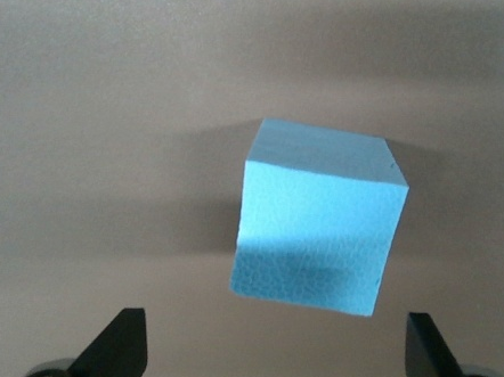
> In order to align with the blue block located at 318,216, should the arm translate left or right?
right
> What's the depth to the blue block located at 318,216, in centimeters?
about 14.9 centimeters
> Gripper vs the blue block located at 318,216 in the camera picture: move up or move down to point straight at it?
up
